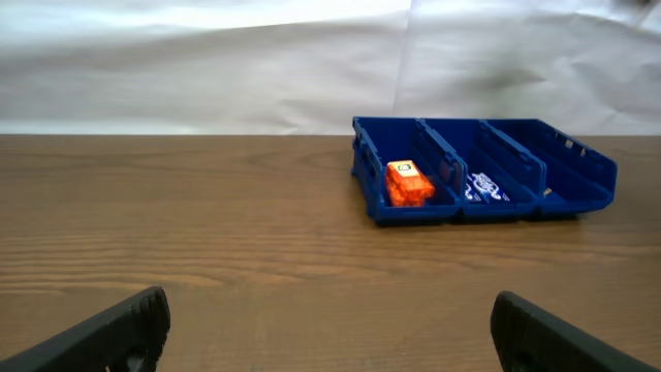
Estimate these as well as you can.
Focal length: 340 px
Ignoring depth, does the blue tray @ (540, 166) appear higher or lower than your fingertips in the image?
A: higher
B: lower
A

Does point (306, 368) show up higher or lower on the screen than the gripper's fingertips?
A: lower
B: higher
A

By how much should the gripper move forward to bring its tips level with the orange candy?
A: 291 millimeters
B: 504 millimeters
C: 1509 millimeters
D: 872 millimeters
A

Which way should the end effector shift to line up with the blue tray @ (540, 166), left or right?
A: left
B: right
B

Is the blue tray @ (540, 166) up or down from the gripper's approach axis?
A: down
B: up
A

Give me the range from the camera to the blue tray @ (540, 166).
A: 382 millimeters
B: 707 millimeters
A

